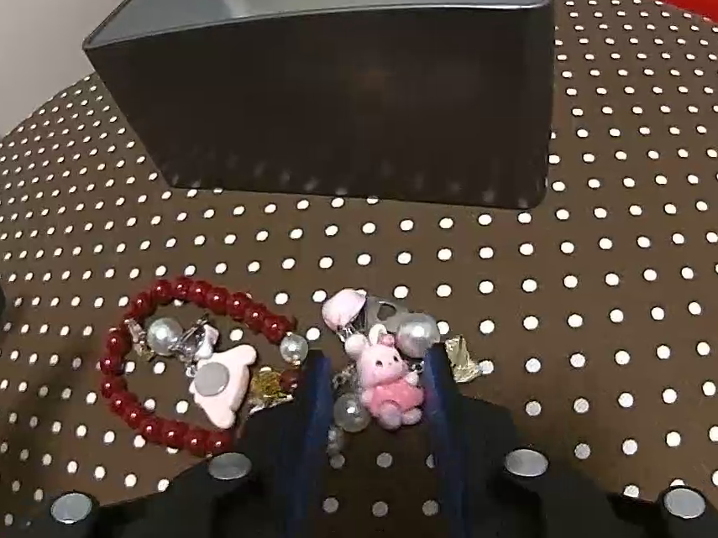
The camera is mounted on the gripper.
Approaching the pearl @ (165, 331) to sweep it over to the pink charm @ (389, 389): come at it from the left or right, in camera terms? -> left
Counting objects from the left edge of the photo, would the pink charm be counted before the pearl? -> no
